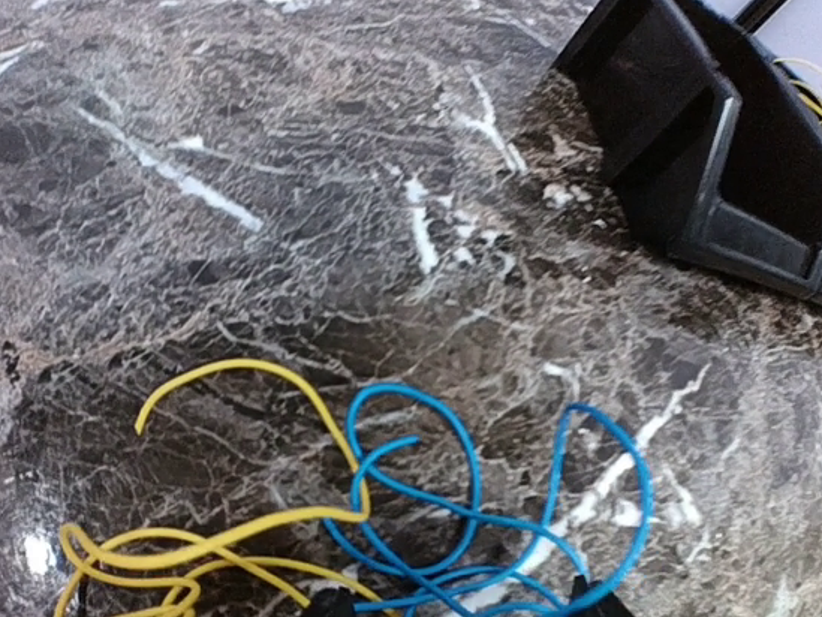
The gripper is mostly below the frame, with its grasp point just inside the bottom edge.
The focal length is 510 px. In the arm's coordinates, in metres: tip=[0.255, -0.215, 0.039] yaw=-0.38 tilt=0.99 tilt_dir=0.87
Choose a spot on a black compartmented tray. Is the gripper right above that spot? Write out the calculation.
Black compartmented tray: pixel (698, 104)
Spot straight below the gripper: (416, 607)
Error right in the image ≈ 0.086 m
Error up in the image ≈ 0.162 m
Image right, in the arm's axes = (cos(yaw), sin(yaw)) = (cos(-0.38), sin(-0.38)) = (0.929, -0.371)
Image up, in the arm's axes = (-sin(yaw), cos(yaw)) = (0.371, 0.929)
Move = error right × image right + error up × image up = 0.086 × (0.929, -0.371) + 0.162 × (0.371, 0.929) = (0.140, 0.119) m
Goal = tip + move = (0.255, -0.215) + (0.140, 0.119) = (0.395, -0.096) m
Distance to move = √(0.140² + 0.119²) = 0.184 m
Lined up (within 0.02 m)? 0.184 ≥ 0.02, so no
